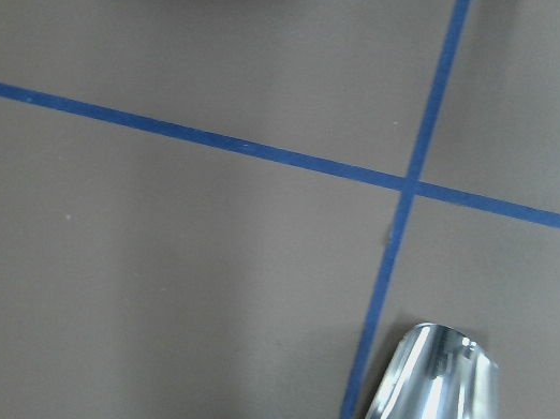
**Can you tell how far point (x=484, y=362) is from the camera? Give it in cm. Leave out the unit.**
36.3

**Based on this photo, what's the distance between point (x=540, y=102) and point (x=484, y=362)? Give it in cm. Leave out the unit.**
19.1

**what depth is point (x=370, y=24) at
Give it in cm. Leave out the unit.**
35.5

**distance camera point (x=329, y=18)
Give it in cm. Leave out the unit.**
35.5

**Point (x=178, y=38) — depth? Give it in cm. Leave out the unit.**
35.8

**What's the distance from my viewpoint to point (x=554, y=320)? Give it in cm. Leave out the unit.**
36.9

**Distance between point (x=329, y=18) and point (x=178, y=38) please
Give it in cm. Leave out the unit.**
10.9

